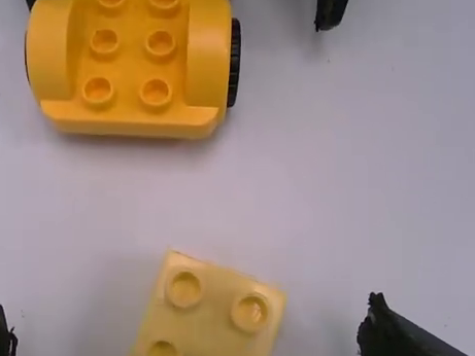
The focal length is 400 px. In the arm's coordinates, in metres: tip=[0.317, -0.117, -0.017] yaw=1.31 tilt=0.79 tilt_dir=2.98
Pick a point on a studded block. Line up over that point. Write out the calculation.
Studded block: at (207, 340)
Where the gripper would land: (182, 329)
Offset right in the image: about 0.006 m
Offset up in the image: about -0.003 m
Image right, in the arm's axes = (cos(yaw), sin(yaw)) = (cos(1.31), sin(1.31)) = (0.258, 0.966)
Image up, in the arm's axes = (-sin(yaw), cos(yaw)) = (-0.966, 0.258)
Move = offset right * image right + offset up * image up = 0.006 * (0.258, 0.966) + (-0.003) * (-0.966, 0.258) = (0.004, 0.005) m
New position = tip + move = (0.317, -0.117) + (0.004, 0.005) = (0.321, -0.112) m
Distance to move = sqrt(0.004^2 + 0.005^2) = 0.006 m
Lined up before moving (within 0.02 m)? 0.006 < 0.02, so yes
